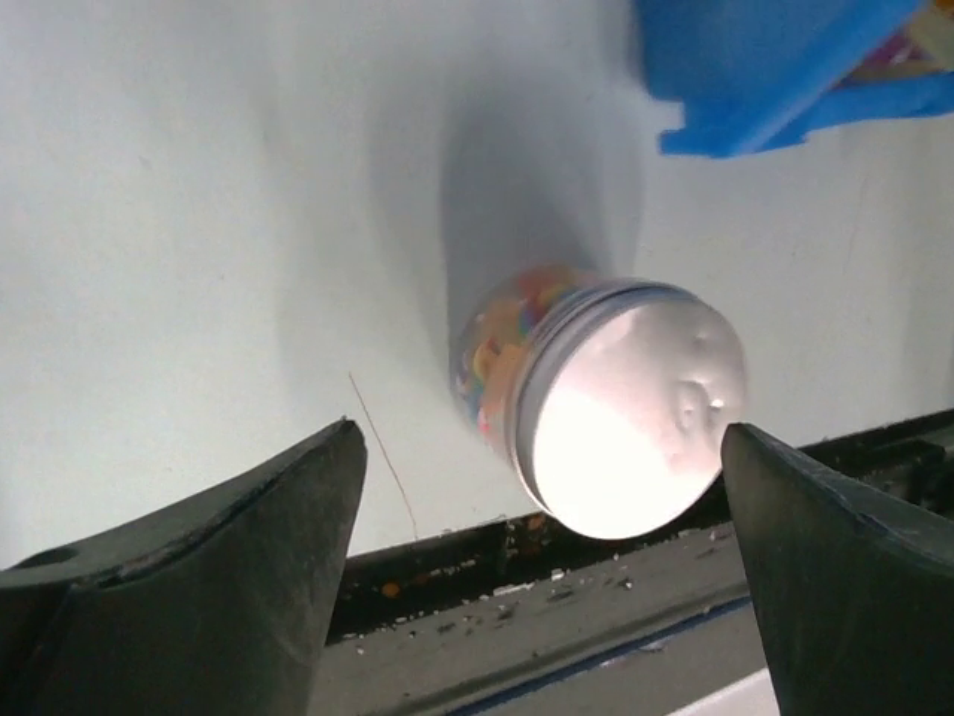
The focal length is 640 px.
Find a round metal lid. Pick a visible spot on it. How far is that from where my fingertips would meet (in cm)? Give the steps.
Where the fingertips would meet: at (536, 436), depth ≈ 14.9 cm
Round metal lid: at (632, 394), depth ≈ 19.5 cm
Ahead = object depth - fingertip depth = 19.5 - 14.9 = 4.6 cm
Right of the fingertips ≈ 2.8 cm
Down from the fingertips ≈ -0.7 cm
Straight-line distance = √(ahead² + right² + down²) = √(4.6² + 2.8² + (-0.7)²) = 5.4 cm
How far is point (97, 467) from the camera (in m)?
0.192
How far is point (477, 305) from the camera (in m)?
0.239
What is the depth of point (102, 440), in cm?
19.1
